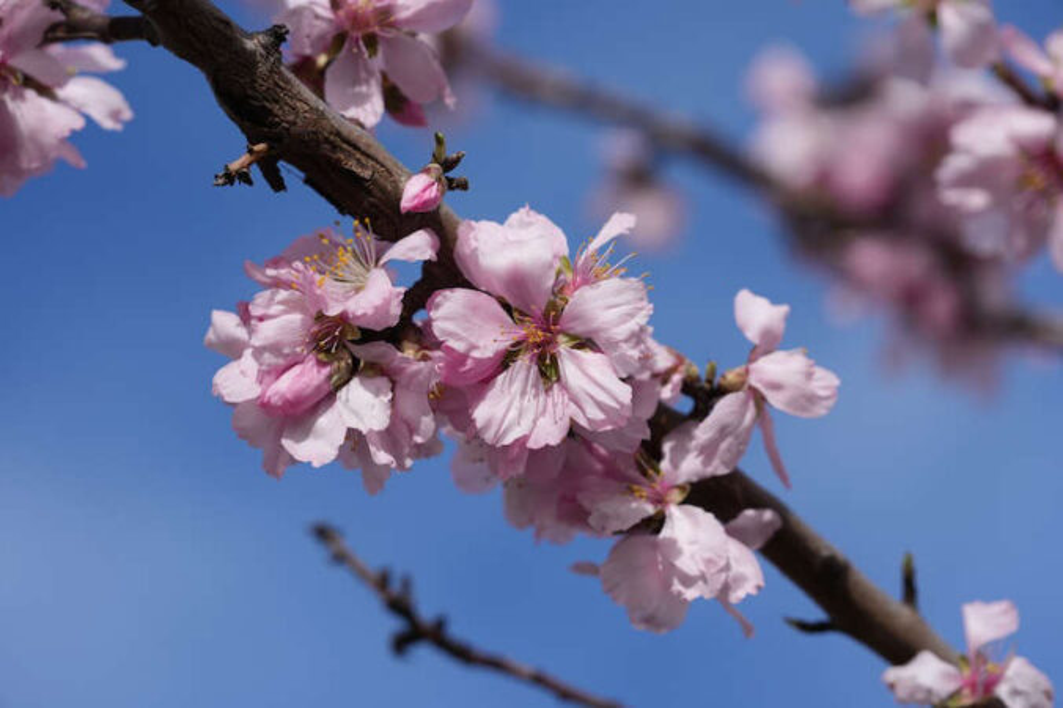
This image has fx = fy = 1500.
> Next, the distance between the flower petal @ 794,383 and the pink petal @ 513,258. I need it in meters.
About 0.06 m.
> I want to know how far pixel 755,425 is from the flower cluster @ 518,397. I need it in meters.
About 0.05 m.
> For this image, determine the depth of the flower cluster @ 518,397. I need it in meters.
About 0.25 m.
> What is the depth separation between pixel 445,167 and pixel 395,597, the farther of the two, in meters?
About 0.13 m.
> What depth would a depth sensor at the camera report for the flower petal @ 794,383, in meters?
About 0.27 m.
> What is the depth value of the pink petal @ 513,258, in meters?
About 0.24 m.
